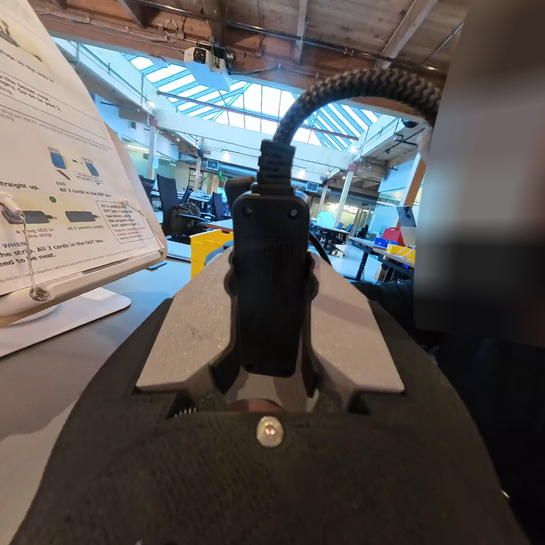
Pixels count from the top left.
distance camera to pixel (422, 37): 2972 millimetres
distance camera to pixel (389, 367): 68 millimetres
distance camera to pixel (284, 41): 3402 millimetres
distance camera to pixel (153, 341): 75 millimetres
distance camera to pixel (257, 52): 3481 millimetres
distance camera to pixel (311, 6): 2894 millimetres
